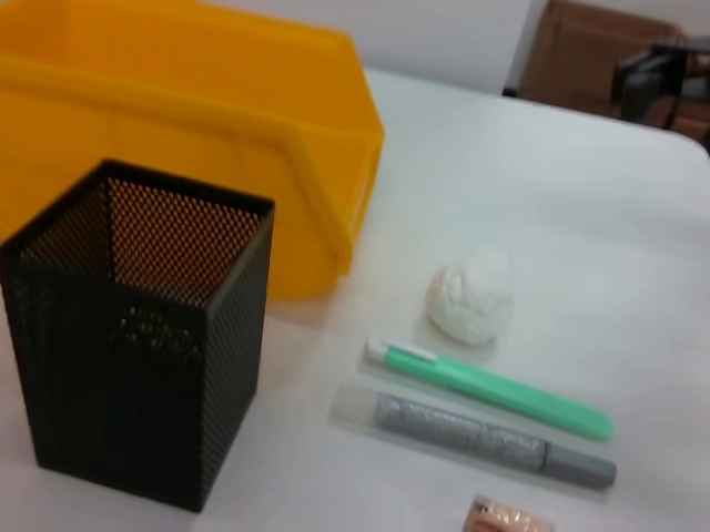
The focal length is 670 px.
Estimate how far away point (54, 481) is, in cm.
27.1
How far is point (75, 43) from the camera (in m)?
0.43
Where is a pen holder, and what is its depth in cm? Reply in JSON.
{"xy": [117, 370], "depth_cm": 23.4}
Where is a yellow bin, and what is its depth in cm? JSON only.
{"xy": [296, 93], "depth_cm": 42.5}
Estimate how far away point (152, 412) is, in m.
0.24
